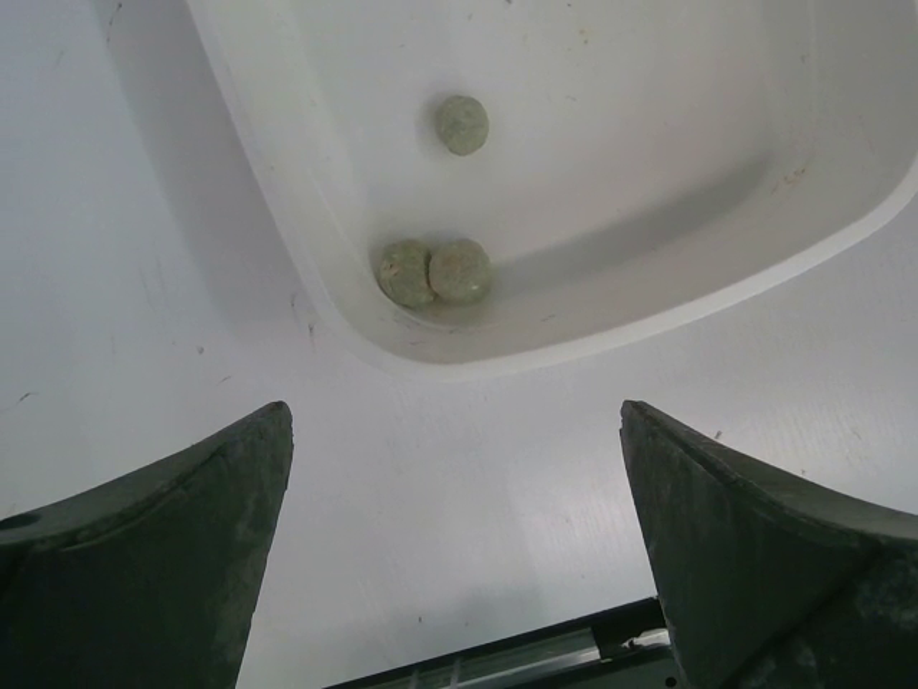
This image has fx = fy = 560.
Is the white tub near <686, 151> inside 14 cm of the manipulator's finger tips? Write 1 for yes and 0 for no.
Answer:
0
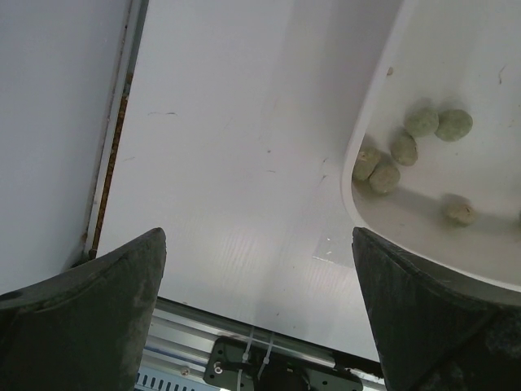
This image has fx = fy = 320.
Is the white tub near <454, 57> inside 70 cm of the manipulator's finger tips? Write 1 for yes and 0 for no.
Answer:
1
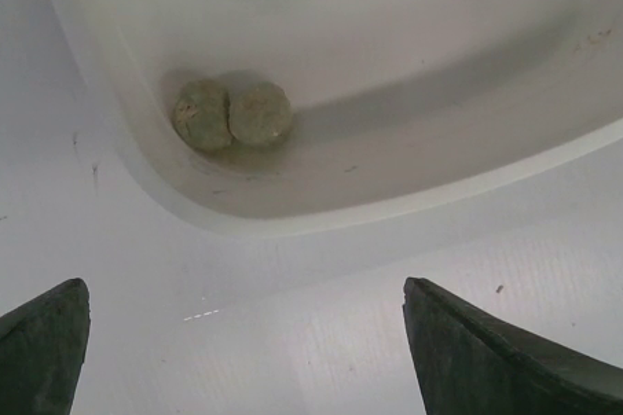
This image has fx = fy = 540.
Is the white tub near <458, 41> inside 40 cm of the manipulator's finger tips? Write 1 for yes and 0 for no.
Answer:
1
